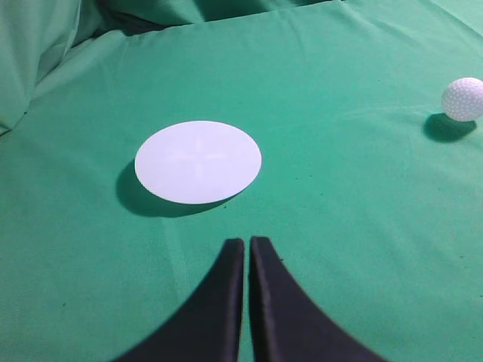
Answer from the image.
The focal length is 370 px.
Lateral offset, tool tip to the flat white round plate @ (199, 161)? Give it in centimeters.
Left: 4.3 centimeters
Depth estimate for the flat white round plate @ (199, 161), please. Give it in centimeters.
Approx. 35.0 centimeters
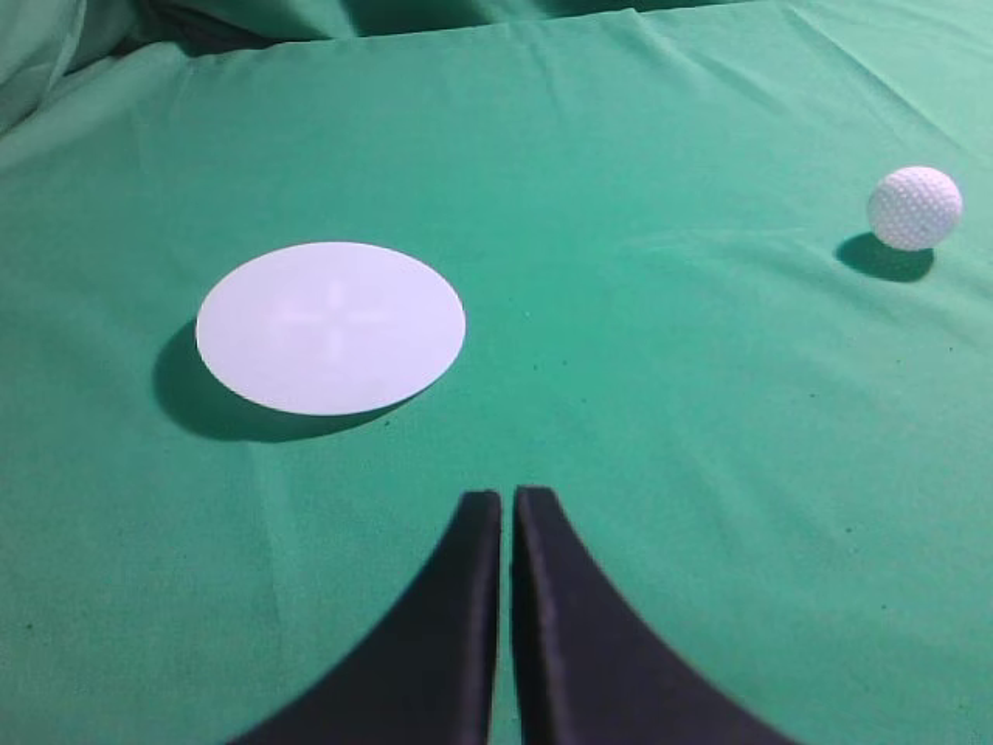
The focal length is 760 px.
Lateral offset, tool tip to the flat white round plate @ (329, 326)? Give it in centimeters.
Left: 7.9 centimeters
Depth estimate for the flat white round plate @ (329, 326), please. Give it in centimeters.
Approx. 34.5 centimeters
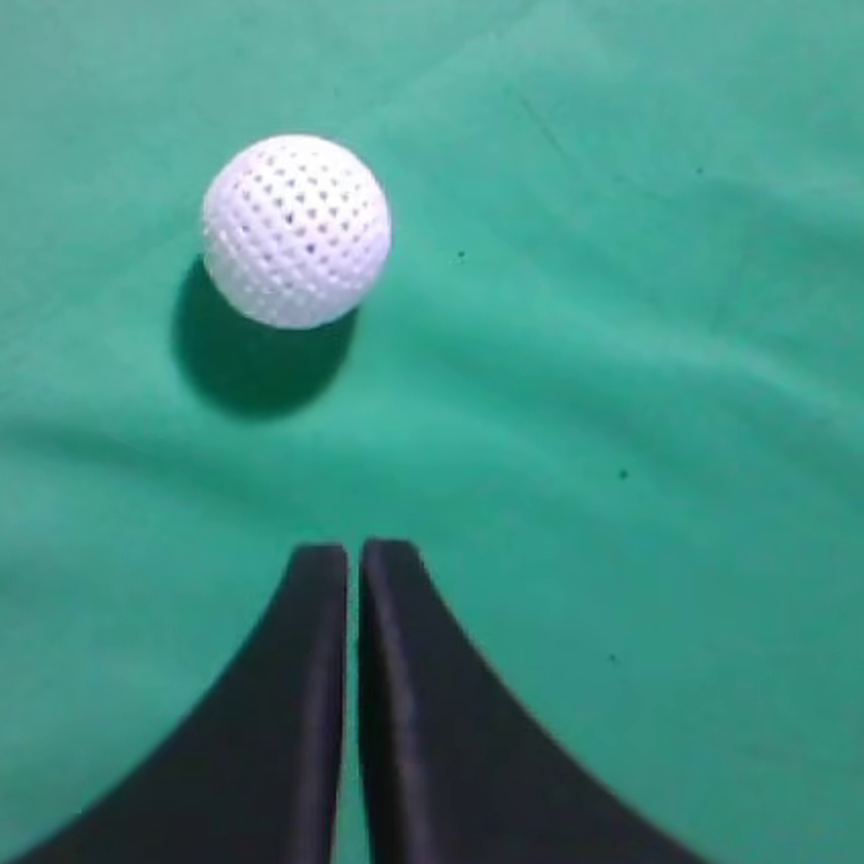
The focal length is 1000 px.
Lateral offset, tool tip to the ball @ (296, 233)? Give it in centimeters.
Left: 1.2 centimeters
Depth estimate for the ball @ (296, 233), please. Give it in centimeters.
Approx. 19.7 centimeters
